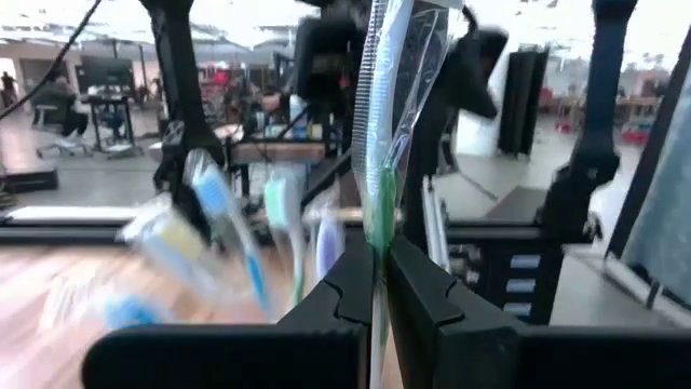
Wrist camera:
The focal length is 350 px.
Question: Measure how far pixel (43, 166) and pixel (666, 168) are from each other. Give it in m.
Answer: 5.562 m

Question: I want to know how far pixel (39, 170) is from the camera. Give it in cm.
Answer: 380.3 cm

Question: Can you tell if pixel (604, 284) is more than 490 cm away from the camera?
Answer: no

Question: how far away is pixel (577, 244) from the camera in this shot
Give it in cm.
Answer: 56.5 cm

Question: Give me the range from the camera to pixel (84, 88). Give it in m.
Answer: 4.466 m

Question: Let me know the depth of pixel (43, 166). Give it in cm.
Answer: 391.1 cm

